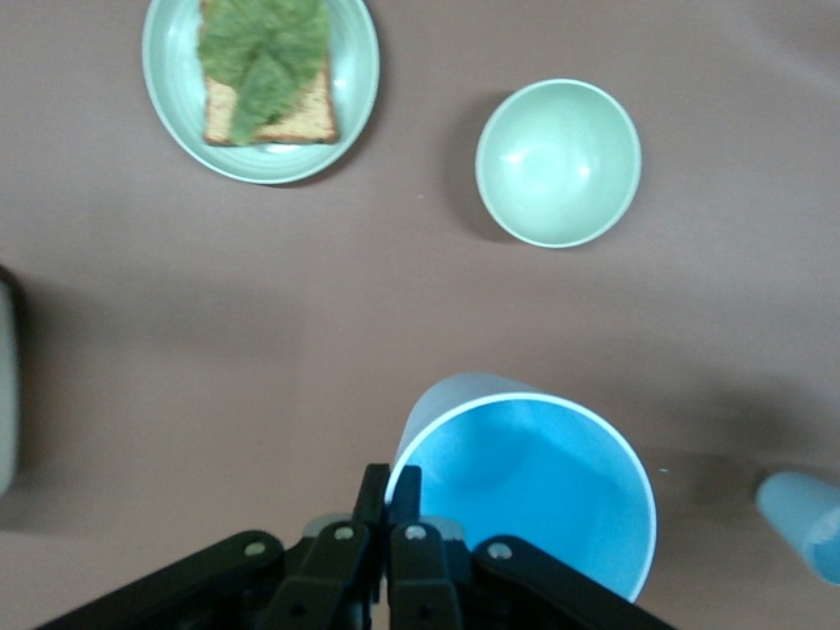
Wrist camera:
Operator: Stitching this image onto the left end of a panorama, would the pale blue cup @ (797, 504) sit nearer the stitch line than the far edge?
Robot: Yes.
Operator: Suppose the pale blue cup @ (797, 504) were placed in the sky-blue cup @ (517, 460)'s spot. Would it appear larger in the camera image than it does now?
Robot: Yes.
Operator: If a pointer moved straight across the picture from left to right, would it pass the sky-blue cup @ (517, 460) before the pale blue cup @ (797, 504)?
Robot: Yes.
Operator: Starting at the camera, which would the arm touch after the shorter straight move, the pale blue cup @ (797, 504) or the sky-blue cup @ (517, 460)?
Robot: The sky-blue cup.
